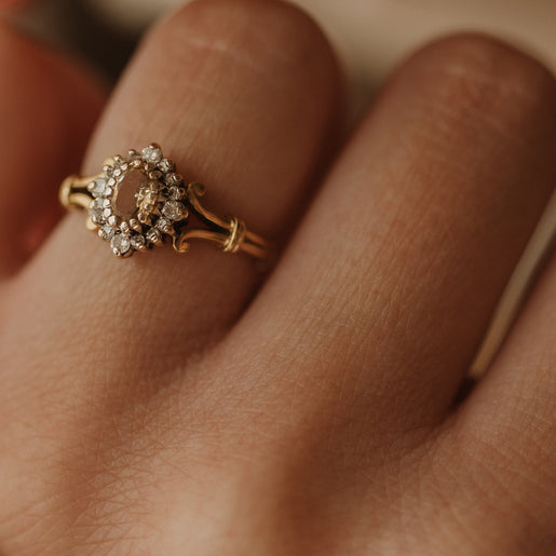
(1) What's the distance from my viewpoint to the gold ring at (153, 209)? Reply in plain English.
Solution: From where the picture was taken, the gold ring at (153, 209) is about 0.130 meters away.
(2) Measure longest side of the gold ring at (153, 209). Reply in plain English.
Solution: The overall length of the gold ring at (153, 209) works out to 0.019 meters.
